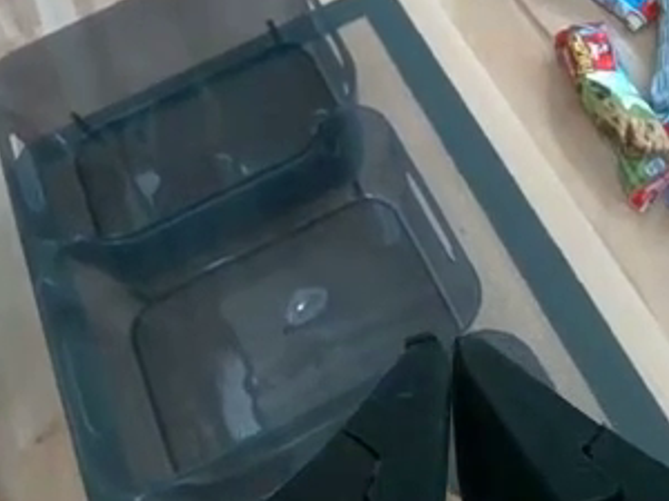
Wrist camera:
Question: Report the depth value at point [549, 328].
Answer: 39.0 cm

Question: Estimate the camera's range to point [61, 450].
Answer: 42.1 cm

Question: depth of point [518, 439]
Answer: 7.2 cm

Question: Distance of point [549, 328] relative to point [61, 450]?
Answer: 28.1 cm

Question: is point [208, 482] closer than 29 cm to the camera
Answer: No

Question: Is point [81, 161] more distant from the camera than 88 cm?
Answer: No

